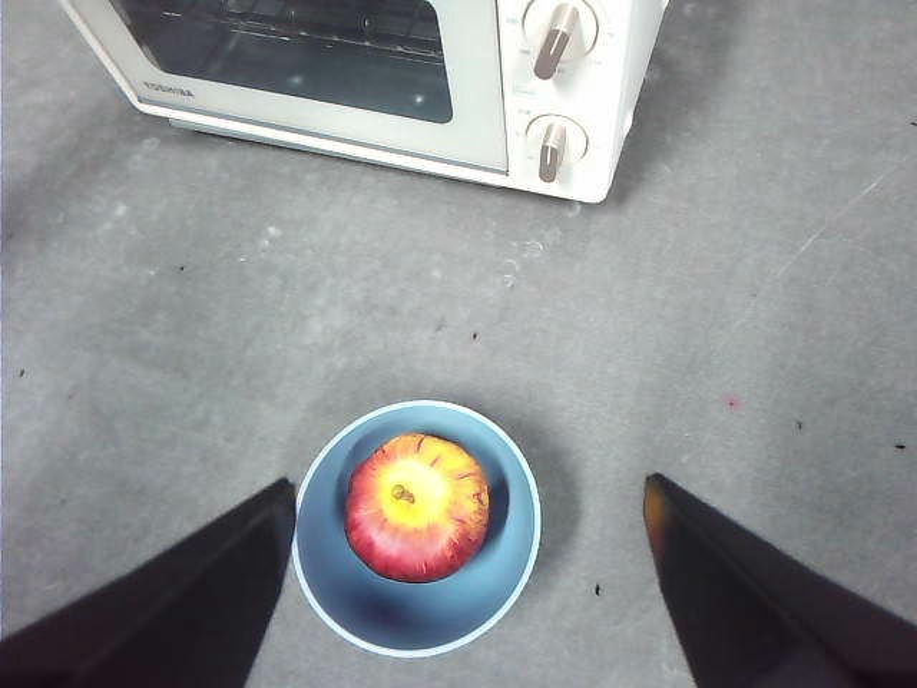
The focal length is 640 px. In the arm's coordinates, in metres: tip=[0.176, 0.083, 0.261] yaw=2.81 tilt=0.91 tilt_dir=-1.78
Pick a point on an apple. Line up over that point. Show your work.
Apple: pixel (417, 505)
Where the gripper would land: (540, 638)
Gap right in the image ≈ -0.051 m
Gap up in the image ≈ 0.050 m
Image right, in the arm's axes = (cos(yaw), sin(yaw)) = (cos(2.81), sin(2.81)) = (-0.946, 0.326)
Image up, in the arm's axes = (-sin(yaw), cos(yaw)) = (-0.326, -0.946)
Move = gap right * image right + gap up * image up = -0.051 * (-0.946, 0.326) + 0.050 * (-0.326, -0.946) = (0.032, -0.064) m
Target = tip + move = (0.176, 0.083) + (0.032, -0.064) = (0.208, 0.019) m
Distance to move = sqrt(0.032^2 + (-0.064)^2) = 0.072 m
Already lined up (within 0.02 m)? 0.072 >= 0.02, so no
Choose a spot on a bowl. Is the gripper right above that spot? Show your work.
Bowl: pixel (516, 551)
Where the gripper would land: (540, 638)
Gap right in the image ≈ -0.008 m
Gap up in the image ≈ 0.036 m
Image right, in the arm's axes = (cos(yaw), sin(yaw)) = (cos(2.81), sin(2.81)) = (-0.946, 0.326)
Image up, in the arm's axes = (-sin(yaw), cos(yaw)) = (-0.326, -0.946)
Move = gap right * image right + gap up * image up = -0.008 * (-0.946, 0.326) + 0.036 * (-0.326, -0.946) = (-0.004, -0.037) m
Target = tip + move = (0.176, 0.083) + (-0.004, -0.037) = (0.172, 0.046) m
Distance to move = sqrt((-0.004)^2 + (-0.037)^2) = 0.037 m
Lined up (within 0.02 m)? 0.037 >= 0.02, so no
